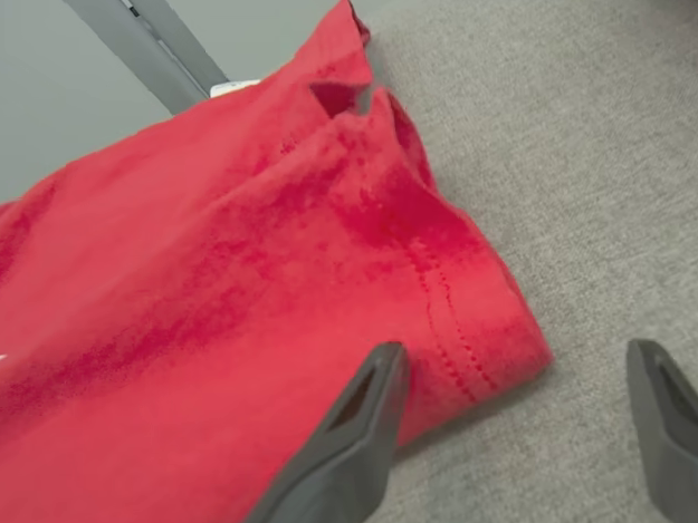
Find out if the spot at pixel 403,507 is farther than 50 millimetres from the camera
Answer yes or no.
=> yes
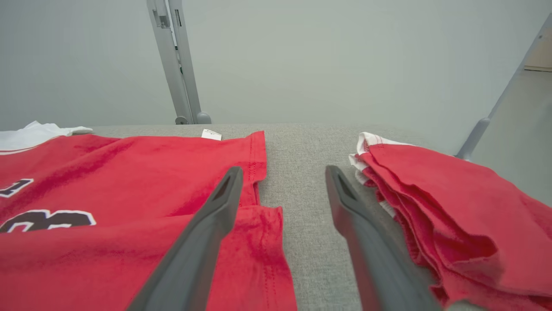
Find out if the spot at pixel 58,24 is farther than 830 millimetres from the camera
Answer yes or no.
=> no
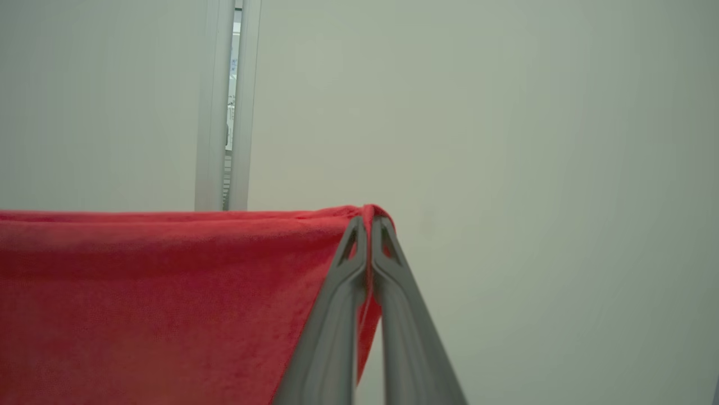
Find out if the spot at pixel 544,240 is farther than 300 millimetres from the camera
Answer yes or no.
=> yes
